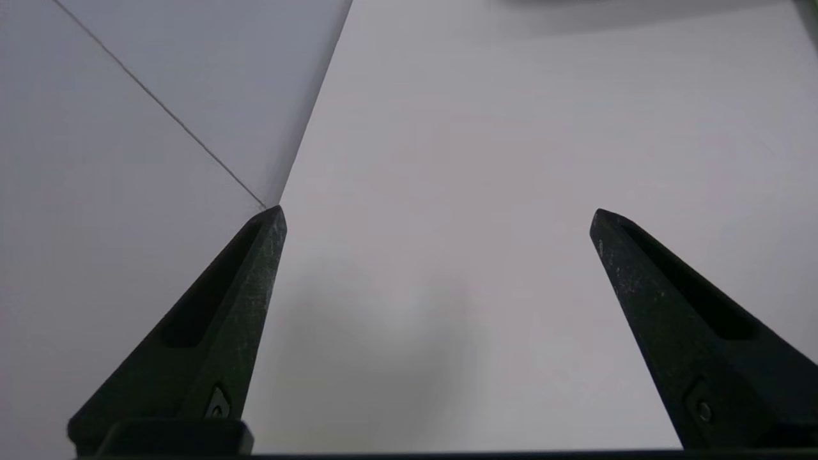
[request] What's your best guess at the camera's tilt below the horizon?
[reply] 56 degrees
